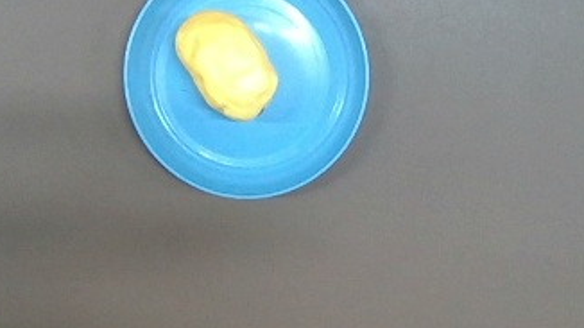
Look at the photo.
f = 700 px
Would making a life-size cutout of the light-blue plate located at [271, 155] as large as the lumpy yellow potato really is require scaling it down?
yes
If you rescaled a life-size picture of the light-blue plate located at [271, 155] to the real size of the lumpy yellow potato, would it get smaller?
yes
